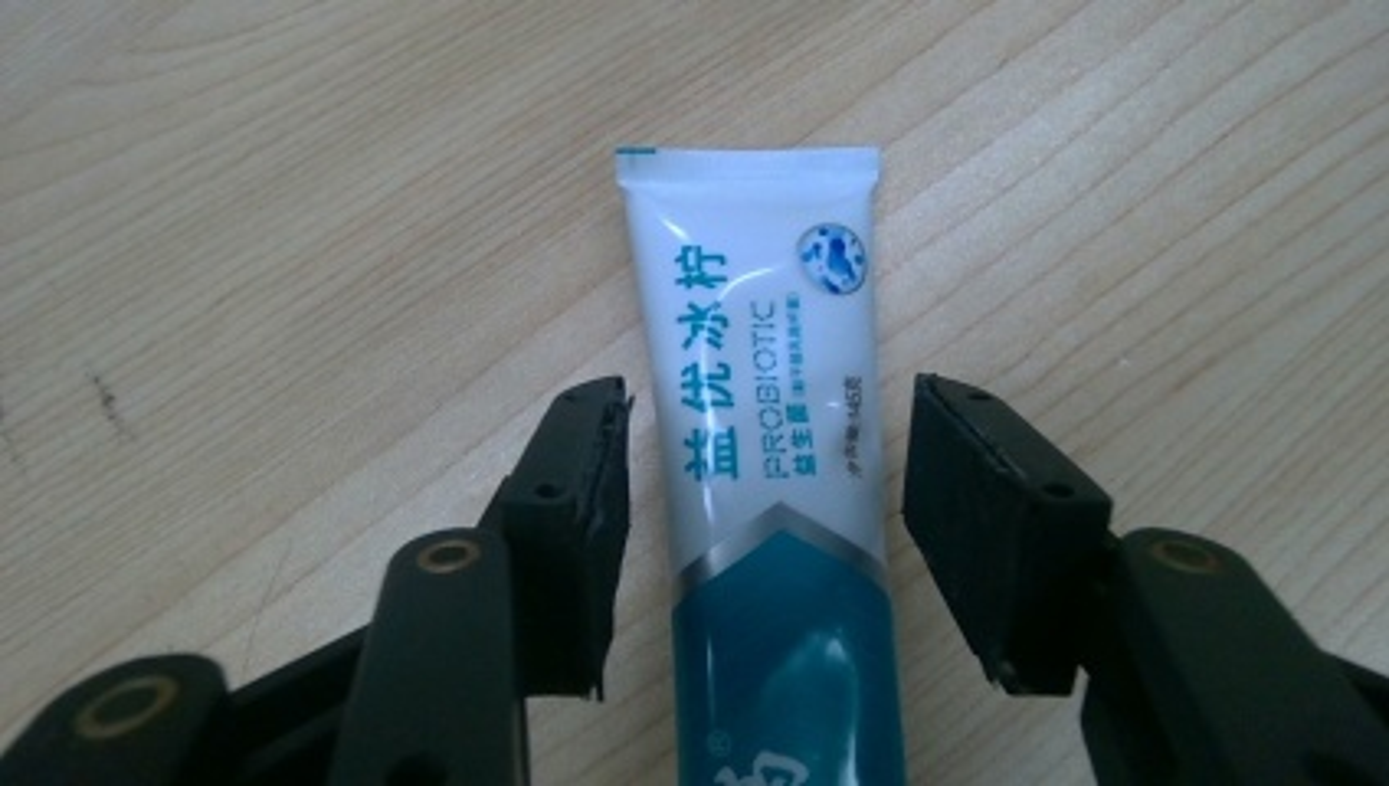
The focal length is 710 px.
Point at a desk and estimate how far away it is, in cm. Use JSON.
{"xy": [247, 247], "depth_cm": 14.1}
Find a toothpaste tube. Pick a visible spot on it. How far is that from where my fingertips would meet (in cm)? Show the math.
Where the fingertips would meet: at (755, 440), depth ~ 11.4 cm
Toothpaste tube: at (771, 492), depth ~ 10.6 cm
Ahead = object depth - fingertip depth = 10.6 - 11.4 = -0.8 cm
Right of the fingertips ~ 0.2 cm
Down from the fingertips ~ 0.7 cm
Distance = sqrt(ahead**2 + right**2 + down**2) = sqrt((-0.8)**2 + 0.2**2 + 0.7**2) = 1.1 cm
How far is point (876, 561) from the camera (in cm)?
10.8
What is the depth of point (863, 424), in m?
0.113
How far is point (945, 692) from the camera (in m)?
0.118
